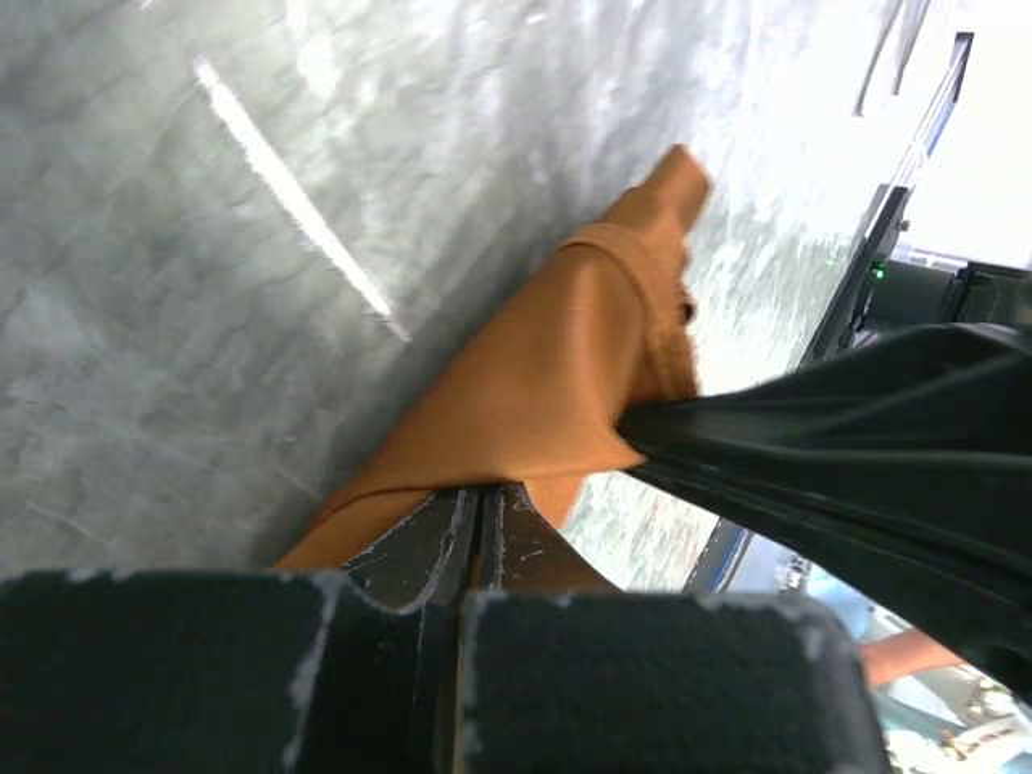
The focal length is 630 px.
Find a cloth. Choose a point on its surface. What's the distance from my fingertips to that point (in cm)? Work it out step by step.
Where the fingertips would meet: pixel (488, 466), depth ~ 14.9 cm
Cloth: pixel (589, 342), depth ~ 13.4 cm
Forward = object depth - fingertip depth = 13.4 - 14.9 = -1.5 cm
Right of the fingertips ~ 2.2 cm
Down from the fingertips ~ -2.8 cm
Total distance = sqrt(forward**2 + right**2 + down**2) = sqrt((-1.5)**2 + 2.2**2 + (-2.8)**2) = 3.9 cm
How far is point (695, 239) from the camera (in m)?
0.24
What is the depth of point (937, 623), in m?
0.10
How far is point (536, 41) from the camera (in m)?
0.14
